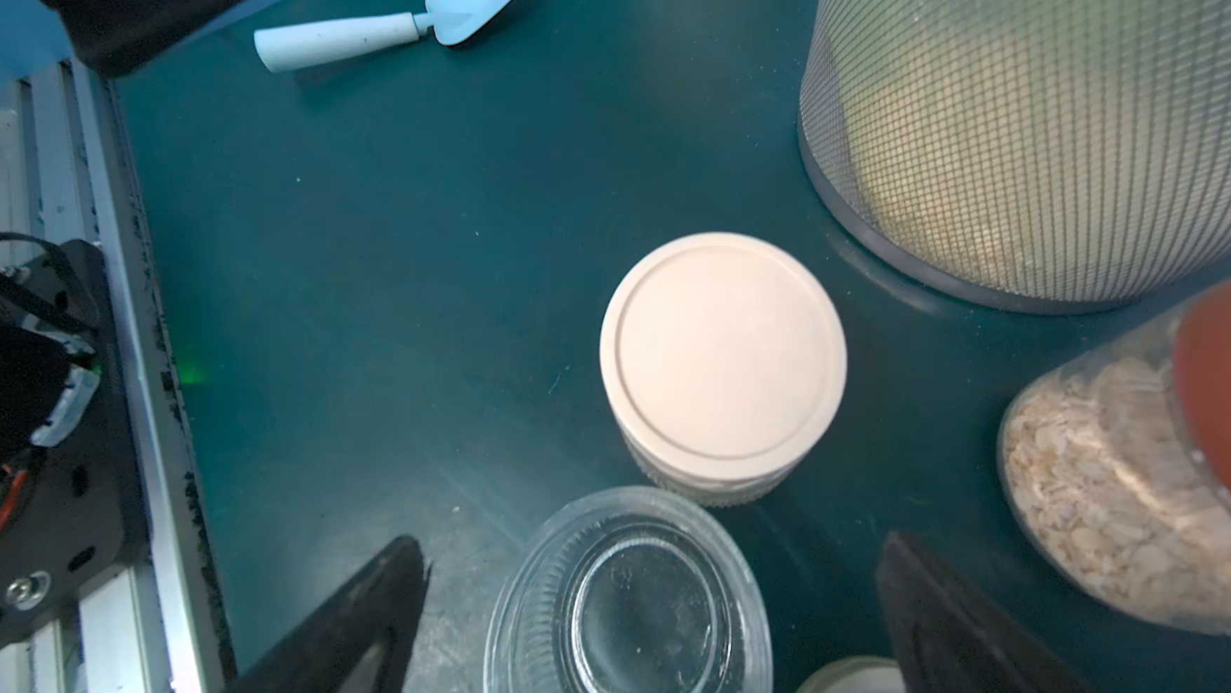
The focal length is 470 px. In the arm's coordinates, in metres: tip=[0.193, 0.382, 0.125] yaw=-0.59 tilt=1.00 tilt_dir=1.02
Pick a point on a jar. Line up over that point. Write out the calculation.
Jar: pixel (1158, 442)
Spot straight below the gripper: (661, 581)
Gap right in the picture ≈ 0.151 m
Gap up in the picture ≈ 0.032 m
Picture right, in the arm's axes = (cos(yaw), sin(yaw)) = (cos(-0.59), sin(-0.59)) = (0.831, -0.556)
Picture up, in the arm's axes = (-sin(yaw), cos(yaw)) = (0.556, 0.831)
Move = gap right · picture right + gap up · picture up = 0.151 · (0.831, -0.556) + 0.032 · (0.556, 0.831) = (0.143, -0.057) m
New position = tip + move = (0.193, 0.382) + (0.143, -0.057) = (0.336, 0.325) m
Distance to move = √(0.143² + (-0.057)²) = 0.154 m
Lined up before the move (within 0.02 m)? 0.154 ≥ 0.02, so no
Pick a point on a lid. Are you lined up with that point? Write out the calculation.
Lid: pixel (722, 346)
Spot straight below the gripper: (661, 581)
Gap right in the picture ≈ 0.023 m
Gap up in the picture ≈ 0.062 m
Picture right, in the arm's axes = (cos(yaw), sin(yaw)) = (cos(-0.59), sin(-0.59)) = (0.831, -0.556)
Picture up, in the arm's axes = (-sin(yaw), cos(yaw)) = (0.556, 0.831)
Move = gap right · picture right + gap up · picture up = 0.023 · (0.831, -0.556) + 0.062 · (0.556, 0.831) = (0.054, 0.039) m
New position = tip + move = (0.193, 0.382) + (0.054, 0.039) = (0.247, 0.421) m
Distance to move = √(0.054² + 0.039²) = 0.067 m
Lined up (within 0.02 m)? 0.067 ≥ 0.02, so no
